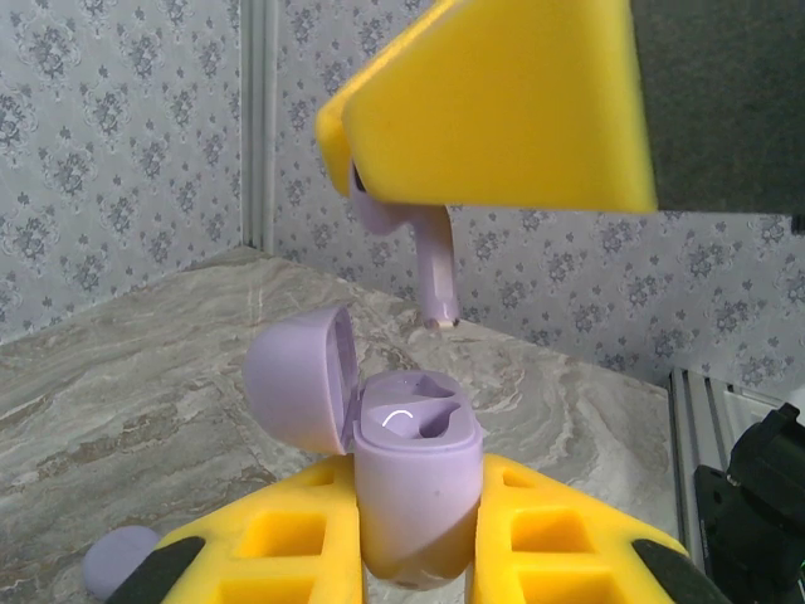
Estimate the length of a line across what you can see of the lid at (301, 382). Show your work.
Real span ≈ 2.1 cm
Edge pixels: (293, 317), (311, 449)
Span in pixels = √((311 - 293)² + (449 - 317)²) = 133 px
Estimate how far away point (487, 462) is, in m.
0.084
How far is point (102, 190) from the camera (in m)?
0.624
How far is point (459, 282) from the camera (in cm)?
80.3
